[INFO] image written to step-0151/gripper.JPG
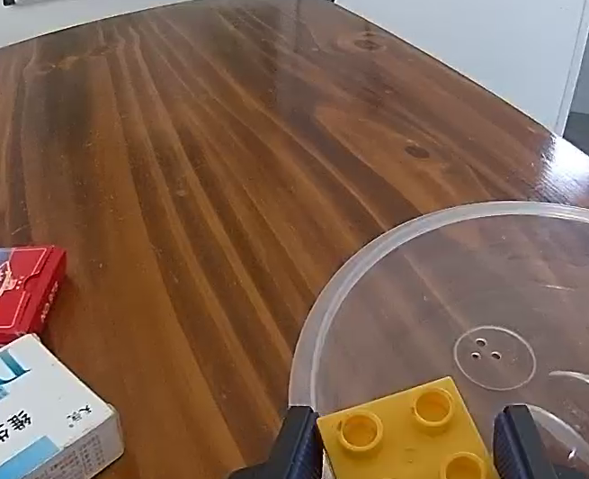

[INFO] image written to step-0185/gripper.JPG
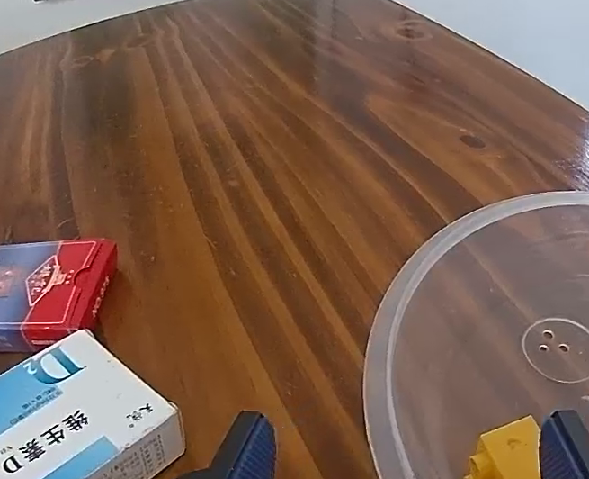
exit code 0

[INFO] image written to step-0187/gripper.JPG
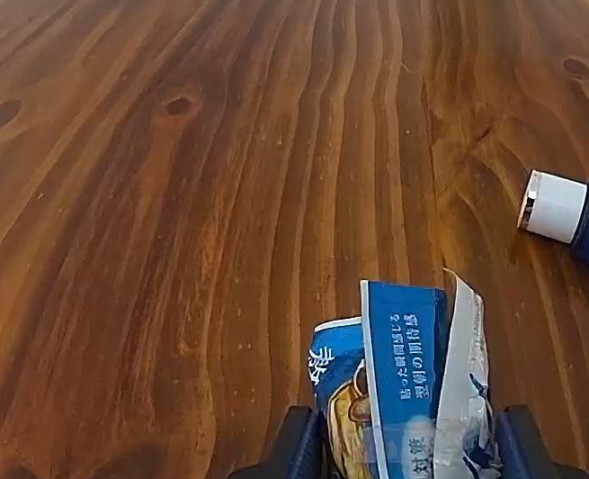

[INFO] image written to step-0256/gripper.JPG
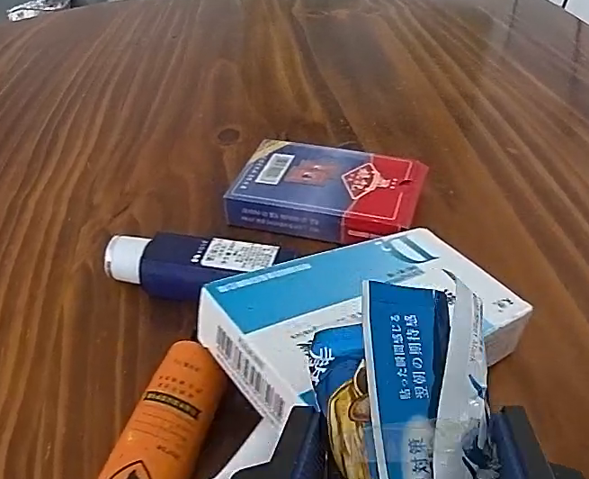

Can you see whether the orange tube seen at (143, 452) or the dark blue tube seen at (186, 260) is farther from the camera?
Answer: the dark blue tube
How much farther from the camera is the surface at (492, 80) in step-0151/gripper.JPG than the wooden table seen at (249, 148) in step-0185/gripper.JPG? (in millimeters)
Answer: 845 millimetres
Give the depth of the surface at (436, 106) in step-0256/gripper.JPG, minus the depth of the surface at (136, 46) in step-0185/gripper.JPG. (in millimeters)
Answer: -163 millimetres
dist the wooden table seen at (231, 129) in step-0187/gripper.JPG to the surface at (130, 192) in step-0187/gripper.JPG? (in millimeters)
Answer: 51 millimetres
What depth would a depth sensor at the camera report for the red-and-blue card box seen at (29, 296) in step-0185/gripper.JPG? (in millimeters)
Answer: 240 millimetres
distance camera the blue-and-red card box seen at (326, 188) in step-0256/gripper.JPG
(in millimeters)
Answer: 269 millimetres
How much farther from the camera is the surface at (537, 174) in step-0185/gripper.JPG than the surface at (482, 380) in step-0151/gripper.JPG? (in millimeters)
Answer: 99 millimetres
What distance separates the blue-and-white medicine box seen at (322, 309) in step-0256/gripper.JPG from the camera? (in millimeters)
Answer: 177 millimetres
